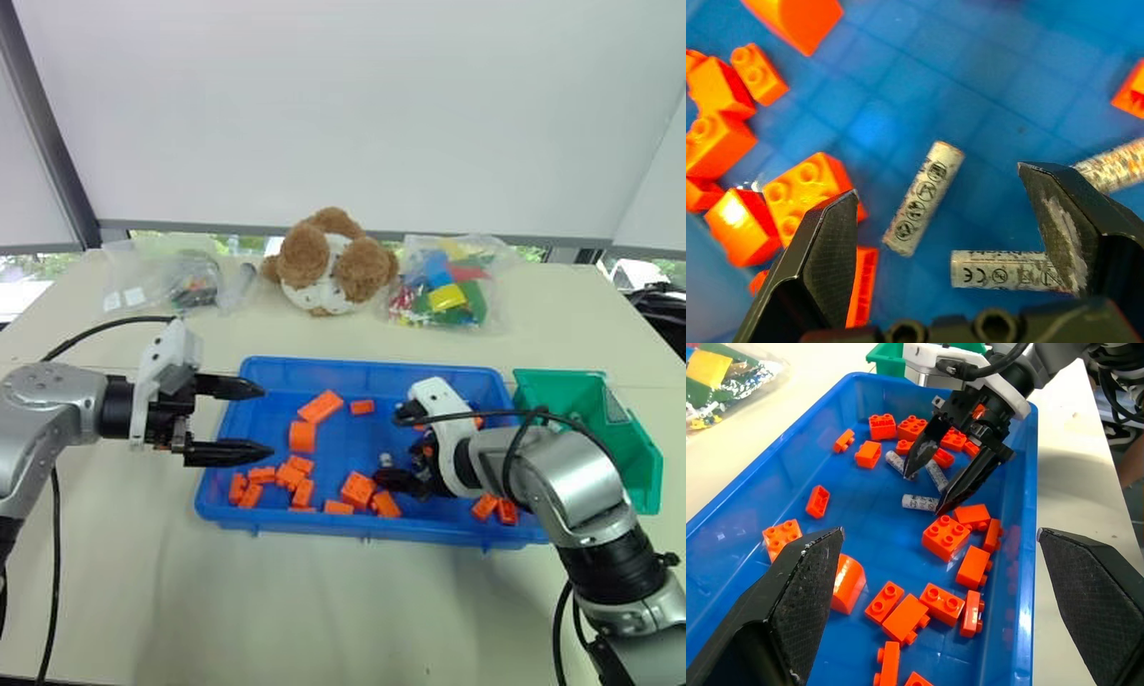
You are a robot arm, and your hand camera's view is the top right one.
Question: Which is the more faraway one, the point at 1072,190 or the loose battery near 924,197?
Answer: loose battery near 924,197

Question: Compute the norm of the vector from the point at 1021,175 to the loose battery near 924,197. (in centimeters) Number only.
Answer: 3.9

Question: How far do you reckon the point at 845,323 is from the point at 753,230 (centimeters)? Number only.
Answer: 6.6

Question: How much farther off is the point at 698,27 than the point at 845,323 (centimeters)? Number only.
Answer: 9.2

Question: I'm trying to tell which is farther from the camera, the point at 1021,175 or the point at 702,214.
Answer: point at 702,214

